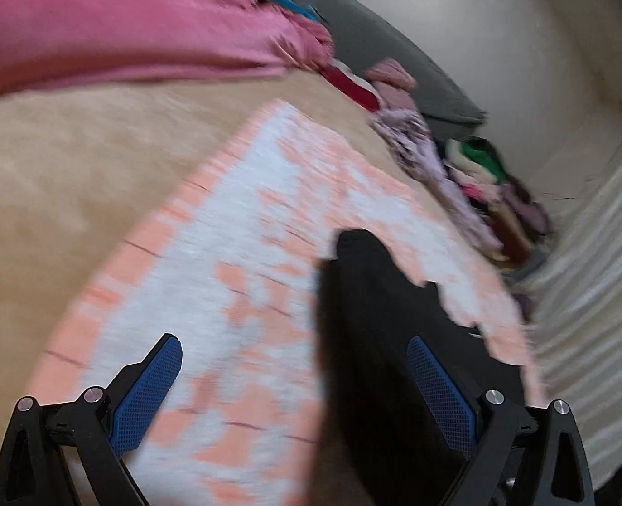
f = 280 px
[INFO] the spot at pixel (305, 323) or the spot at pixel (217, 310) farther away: the spot at pixel (305, 323)
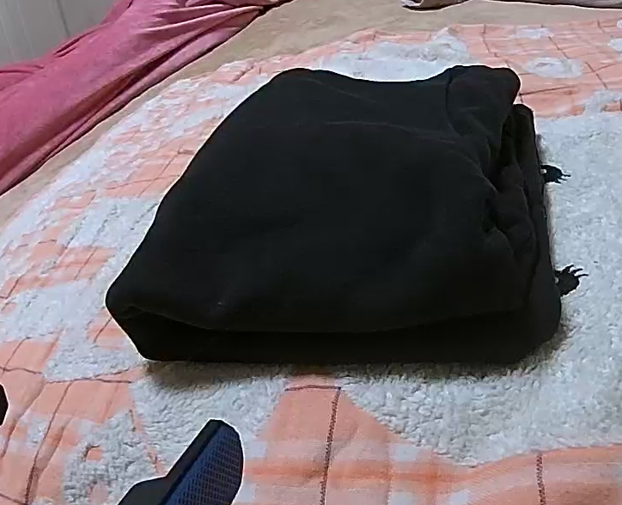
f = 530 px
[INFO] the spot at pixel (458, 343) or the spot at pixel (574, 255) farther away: the spot at pixel (574, 255)
